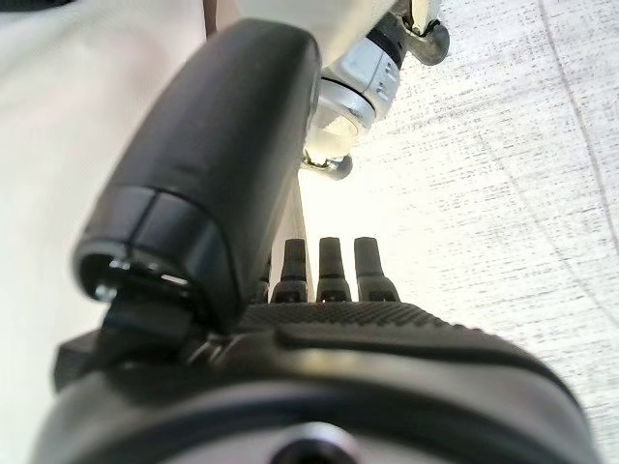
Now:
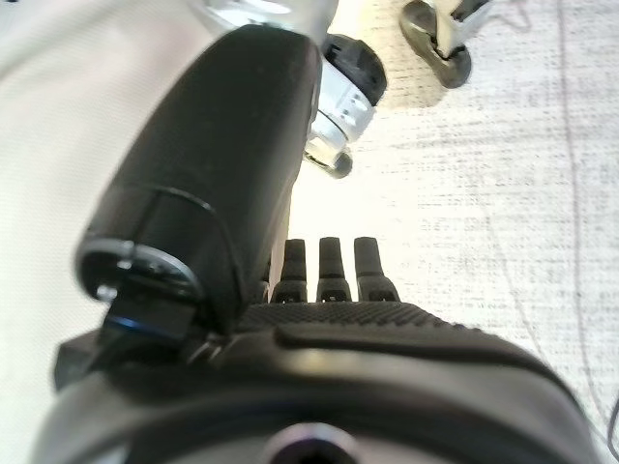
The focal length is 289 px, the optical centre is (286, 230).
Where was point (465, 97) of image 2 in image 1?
[450, 69]
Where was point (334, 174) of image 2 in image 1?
[334, 175]
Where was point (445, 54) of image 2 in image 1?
[421, 31]
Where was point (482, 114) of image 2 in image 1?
[471, 82]
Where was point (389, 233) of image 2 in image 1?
[404, 221]
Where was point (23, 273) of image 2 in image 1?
[22, 348]
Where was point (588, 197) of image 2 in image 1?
[599, 138]
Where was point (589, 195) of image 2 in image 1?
[599, 136]
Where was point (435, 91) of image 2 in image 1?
[417, 70]
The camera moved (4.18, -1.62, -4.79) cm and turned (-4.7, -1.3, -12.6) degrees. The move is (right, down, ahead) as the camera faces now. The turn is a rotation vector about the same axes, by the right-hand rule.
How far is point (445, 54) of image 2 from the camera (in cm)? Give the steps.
In image 1: (421, 31)
Lens distortion: small
Corrected for the turn = (421, 31) rotated by (4.7, 1.3, 12.6) degrees = (483, 30)
Disparity in x = 483 - 445 = 38 px
Pixels from centre = 483 - 286 = 197 px
Depth = (focal length · move right - pixels from centre · move ahead) / disparity = (289 · 4.18 - 197 · (-4.79)) / 38 = (1208.02 - (-943.63)) / 38 = 2151.65 / 38 = 56.6 cm
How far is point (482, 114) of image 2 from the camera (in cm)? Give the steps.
In image 1: (471, 82)
Lens distortion: small
Corrected for the turn = (471, 82) rotated by (4.7, 1.3, 12.6) degrees = (521, 96)
Disparity in x = 521 - 482 = 39 px
Pixels from centre = 521 - 286 = 235 px
Depth = (focal length · move right - pixels from centre · move ahead) / disparity = (289 · 4.18 - 235 · (-4.79)) / 39 = (1208.02 - (-1125.65)) / 39 = 2333.67 / 39 = 59.8 cm
